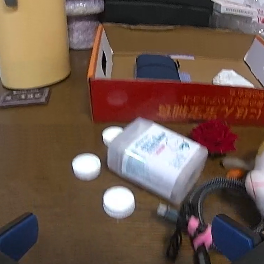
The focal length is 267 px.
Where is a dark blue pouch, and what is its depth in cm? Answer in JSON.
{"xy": [156, 68], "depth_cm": 40.6}
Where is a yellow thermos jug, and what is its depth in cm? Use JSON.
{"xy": [28, 16], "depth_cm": 37.2}
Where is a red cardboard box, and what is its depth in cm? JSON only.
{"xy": [197, 105], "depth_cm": 34.1}
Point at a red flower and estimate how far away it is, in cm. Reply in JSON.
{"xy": [213, 136], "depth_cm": 29.7}
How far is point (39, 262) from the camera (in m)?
0.201
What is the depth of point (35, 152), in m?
0.314
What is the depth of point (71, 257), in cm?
20.7
